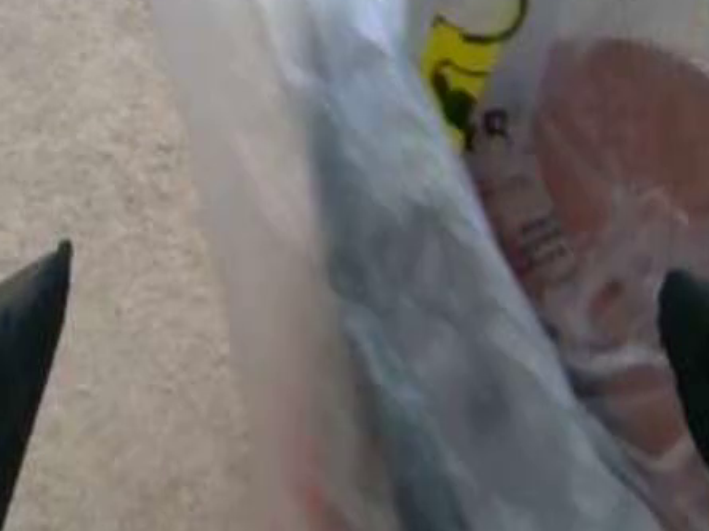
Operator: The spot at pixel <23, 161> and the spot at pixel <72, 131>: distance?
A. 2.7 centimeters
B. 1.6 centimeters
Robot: A.
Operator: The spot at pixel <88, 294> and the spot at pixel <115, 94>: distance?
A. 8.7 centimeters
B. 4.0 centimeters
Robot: A.
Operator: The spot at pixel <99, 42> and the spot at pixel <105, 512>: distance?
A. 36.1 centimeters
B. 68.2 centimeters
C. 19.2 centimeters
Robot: C.
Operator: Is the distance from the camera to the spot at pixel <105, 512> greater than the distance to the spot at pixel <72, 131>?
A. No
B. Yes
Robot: A.
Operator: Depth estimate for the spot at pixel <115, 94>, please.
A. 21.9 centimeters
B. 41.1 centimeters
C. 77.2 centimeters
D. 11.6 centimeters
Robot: B.
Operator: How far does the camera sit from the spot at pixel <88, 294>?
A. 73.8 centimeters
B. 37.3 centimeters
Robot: B.
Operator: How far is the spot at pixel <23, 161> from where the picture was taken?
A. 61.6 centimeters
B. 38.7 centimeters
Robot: B.
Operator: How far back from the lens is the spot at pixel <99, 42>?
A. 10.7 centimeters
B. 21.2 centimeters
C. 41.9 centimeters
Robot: C.
